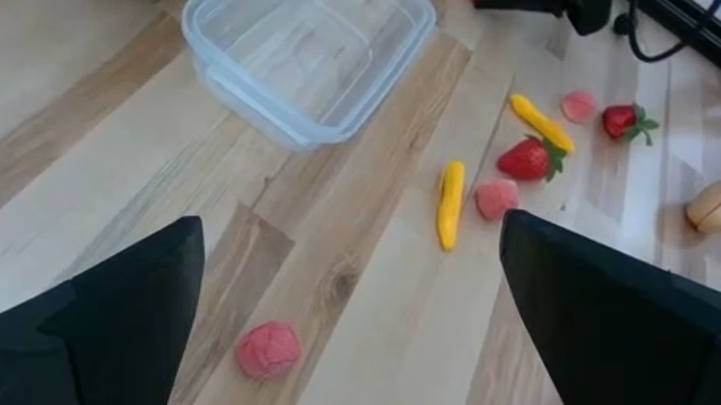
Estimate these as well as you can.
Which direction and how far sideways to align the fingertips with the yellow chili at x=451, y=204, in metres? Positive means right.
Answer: +0.089
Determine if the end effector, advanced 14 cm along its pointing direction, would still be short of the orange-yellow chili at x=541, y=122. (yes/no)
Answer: yes
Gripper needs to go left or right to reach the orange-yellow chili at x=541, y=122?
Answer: right
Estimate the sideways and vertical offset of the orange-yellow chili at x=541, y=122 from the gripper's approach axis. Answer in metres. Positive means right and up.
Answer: (+0.191, -0.071)
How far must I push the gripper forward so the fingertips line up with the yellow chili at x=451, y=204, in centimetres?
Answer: 21.5
